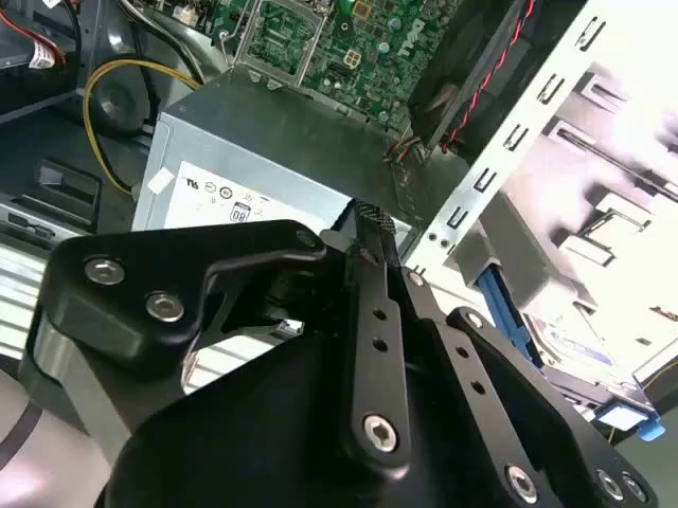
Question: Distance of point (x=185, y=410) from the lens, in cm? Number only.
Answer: 6.1

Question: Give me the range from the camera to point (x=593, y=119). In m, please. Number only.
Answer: 0.332

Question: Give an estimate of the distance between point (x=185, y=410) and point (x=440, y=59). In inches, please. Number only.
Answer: 9.5

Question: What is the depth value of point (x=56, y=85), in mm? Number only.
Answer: 295

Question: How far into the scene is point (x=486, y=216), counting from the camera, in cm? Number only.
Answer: 36.5

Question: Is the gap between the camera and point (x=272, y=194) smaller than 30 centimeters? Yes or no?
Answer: Yes.

